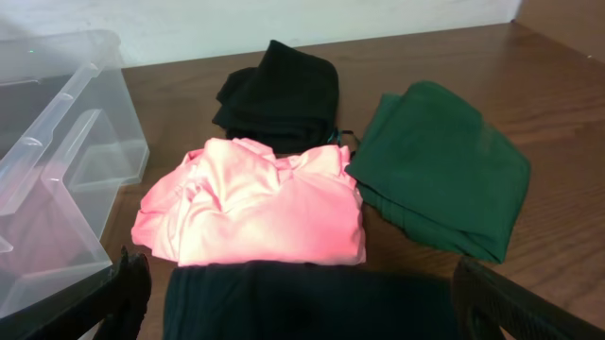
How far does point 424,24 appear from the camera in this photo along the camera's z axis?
59.1 centimetres

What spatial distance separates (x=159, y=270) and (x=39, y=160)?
121 mm

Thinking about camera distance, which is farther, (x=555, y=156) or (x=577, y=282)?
(x=555, y=156)

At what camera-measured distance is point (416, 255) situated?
251 millimetres

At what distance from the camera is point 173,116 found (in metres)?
0.430

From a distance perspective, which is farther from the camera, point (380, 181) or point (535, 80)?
point (535, 80)

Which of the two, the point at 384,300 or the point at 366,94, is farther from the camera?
the point at 366,94

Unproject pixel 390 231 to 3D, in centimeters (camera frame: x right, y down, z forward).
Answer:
(8.0, 5.6, 27.0)

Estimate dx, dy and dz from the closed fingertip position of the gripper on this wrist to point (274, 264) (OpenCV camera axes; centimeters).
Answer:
(-1.8, 3.5, 12.7)

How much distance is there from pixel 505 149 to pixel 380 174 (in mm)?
112

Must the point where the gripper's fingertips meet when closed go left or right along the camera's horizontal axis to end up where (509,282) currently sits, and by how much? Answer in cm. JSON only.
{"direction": "right", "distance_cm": 5.3}

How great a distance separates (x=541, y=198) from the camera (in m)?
0.285

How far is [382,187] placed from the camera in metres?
0.243

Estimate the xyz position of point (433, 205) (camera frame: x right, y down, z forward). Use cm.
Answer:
(10.1, 2.8, 23.0)

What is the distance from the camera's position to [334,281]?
8.36 inches

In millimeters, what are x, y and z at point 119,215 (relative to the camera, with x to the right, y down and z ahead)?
(-179, 47, 303)

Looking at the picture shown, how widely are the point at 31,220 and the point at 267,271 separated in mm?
148

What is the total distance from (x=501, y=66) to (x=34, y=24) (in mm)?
752

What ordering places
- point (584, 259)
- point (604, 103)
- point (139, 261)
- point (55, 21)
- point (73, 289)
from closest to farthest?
point (73, 289) → point (139, 261) → point (584, 259) → point (604, 103) → point (55, 21)

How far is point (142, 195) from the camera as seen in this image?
1.057 feet

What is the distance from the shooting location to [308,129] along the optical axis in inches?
13.21

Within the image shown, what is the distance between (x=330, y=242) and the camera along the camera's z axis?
23.5 centimetres

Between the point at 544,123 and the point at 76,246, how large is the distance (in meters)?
0.495

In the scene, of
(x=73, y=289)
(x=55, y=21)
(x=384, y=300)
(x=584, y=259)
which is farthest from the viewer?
(x=55, y=21)

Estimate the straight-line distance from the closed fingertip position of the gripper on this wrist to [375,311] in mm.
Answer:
128

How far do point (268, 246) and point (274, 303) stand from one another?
46mm

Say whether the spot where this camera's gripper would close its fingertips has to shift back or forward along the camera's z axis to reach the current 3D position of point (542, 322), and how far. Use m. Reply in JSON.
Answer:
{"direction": "back", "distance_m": 0.033}
